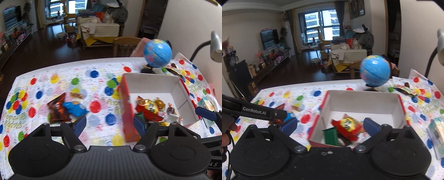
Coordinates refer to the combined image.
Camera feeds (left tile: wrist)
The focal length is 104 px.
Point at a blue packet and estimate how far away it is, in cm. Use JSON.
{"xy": [75, 108], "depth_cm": 31.7}
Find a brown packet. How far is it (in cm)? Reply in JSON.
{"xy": [57, 109], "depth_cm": 29.3}
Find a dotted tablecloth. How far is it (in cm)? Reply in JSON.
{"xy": [97, 85], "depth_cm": 43.4}
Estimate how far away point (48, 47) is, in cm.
197.1
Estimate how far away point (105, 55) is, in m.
1.844
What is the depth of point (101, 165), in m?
0.045
